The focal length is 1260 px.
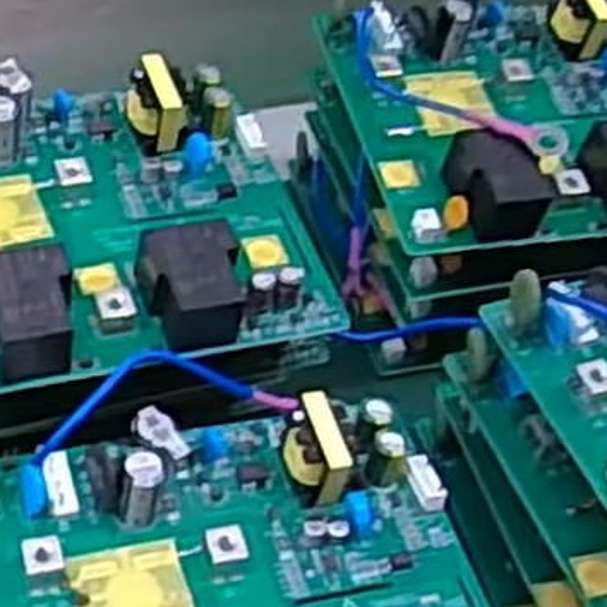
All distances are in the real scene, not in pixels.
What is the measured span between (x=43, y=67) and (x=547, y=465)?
0.973ft

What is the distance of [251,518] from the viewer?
0.35 m

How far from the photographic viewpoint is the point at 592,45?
1.523 ft

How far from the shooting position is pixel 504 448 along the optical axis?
0.38 meters

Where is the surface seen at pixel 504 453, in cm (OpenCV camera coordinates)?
(5.9, 4.4, 37.8)

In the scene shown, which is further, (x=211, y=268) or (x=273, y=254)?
(x=273, y=254)

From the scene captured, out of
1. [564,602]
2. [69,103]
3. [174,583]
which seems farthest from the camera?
[69,103]

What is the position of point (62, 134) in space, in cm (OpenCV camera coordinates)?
(-7.8, -5.5, 40.5)

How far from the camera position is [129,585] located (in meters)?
0.33

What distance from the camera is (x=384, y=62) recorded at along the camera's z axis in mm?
438

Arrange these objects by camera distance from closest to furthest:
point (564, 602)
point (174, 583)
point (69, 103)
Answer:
point (174, 583) → point (564, 602) → point (69, 103)

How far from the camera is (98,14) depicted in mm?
606

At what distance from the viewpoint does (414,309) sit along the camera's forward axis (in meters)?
0.44

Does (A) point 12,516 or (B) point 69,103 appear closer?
(A) point 12,516

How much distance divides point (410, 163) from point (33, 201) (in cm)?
12.5

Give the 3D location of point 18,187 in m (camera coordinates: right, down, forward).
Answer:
(-0.089, -0.036, 0.386)

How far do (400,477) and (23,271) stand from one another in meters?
0.12

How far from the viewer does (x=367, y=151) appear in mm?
426

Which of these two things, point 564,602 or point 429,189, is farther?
point 429,189

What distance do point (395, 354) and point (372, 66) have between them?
0.10 metres

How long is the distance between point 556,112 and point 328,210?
95 millimetres

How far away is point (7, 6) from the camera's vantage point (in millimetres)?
575

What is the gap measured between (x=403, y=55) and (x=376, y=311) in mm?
93
